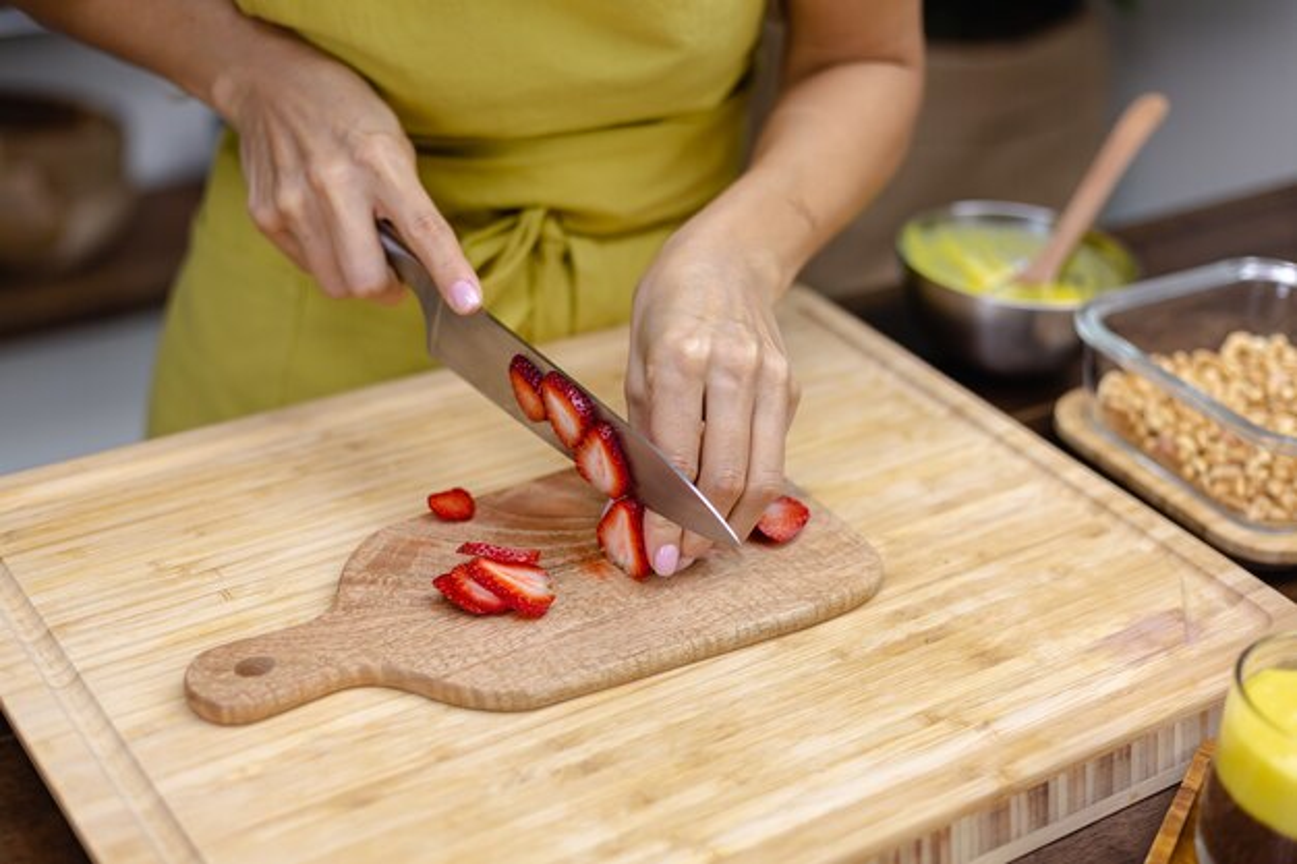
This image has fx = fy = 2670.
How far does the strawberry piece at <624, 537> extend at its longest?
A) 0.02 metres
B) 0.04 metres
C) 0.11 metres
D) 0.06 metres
B

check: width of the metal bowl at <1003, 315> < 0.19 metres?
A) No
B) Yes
B

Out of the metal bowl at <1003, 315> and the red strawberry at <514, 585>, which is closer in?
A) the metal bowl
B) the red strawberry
B

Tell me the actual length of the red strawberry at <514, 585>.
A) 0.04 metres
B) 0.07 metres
A

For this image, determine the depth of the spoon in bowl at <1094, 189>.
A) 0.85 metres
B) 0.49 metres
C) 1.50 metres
C

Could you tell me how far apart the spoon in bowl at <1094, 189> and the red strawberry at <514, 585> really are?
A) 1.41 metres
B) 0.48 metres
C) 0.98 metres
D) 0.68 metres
B

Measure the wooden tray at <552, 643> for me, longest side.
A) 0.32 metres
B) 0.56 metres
A

